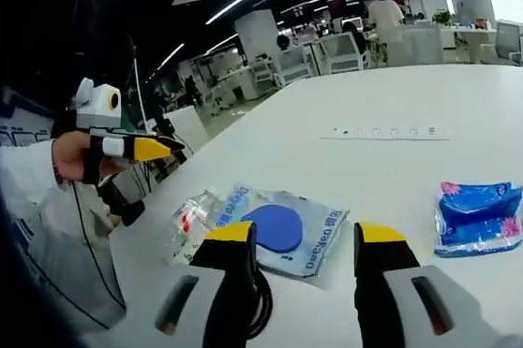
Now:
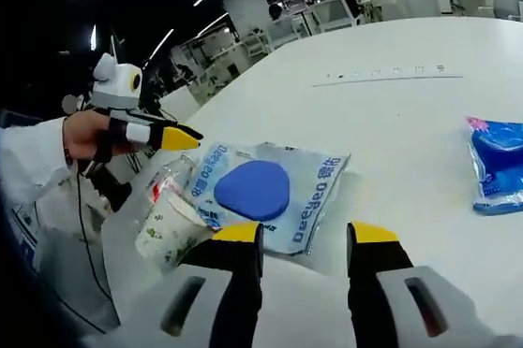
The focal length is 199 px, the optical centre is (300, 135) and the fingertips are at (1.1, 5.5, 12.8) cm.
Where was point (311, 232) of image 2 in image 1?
[319, 262]
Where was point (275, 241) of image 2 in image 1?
[291, 267]
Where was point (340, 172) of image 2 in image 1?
[341, 222]
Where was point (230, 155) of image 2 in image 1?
[250, 197]
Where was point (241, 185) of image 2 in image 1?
[262, 223]
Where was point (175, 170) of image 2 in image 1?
[199, 203]
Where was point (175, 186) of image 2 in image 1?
[201, 217]
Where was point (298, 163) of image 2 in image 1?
[309, 211]
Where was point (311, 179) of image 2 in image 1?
[319, 225]
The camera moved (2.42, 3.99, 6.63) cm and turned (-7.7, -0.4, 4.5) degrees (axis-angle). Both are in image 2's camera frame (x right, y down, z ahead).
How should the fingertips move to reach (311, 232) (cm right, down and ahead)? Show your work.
Same point in image 1: (319, 262)
Lens distortion: too large to triangulate
Estimated depth ≈ 13.2 cm
Right of the camera ≈ 0.8 cm
Down from the camera ≈ 7.1 cm
From the fingertips = (right, down, depth) − fingertips = (0.8, 7.1, 13.2) − (1.1, 5.5, 12.8) = (-0.3, 1.6, 0.4) cm
Would the fingertips close on that exact spot? maybe
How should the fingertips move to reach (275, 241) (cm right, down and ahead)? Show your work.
Same point in image 1: (291, 267)
Lens distortion: too large to triangulate
Estimated depth ≈ 15.0 cm
Right of the camera ≈ -2.1 cm
Down from the camera ≈ 9.0 cm
From the fingertips = (right, down, depth) − fingertips = (-2.1, 9.0, 15.0) − (1.1, 5.5, 12.8) = (-3.2, 3.5, 2.2) cm
Would the fingertips close on that exact spot? no
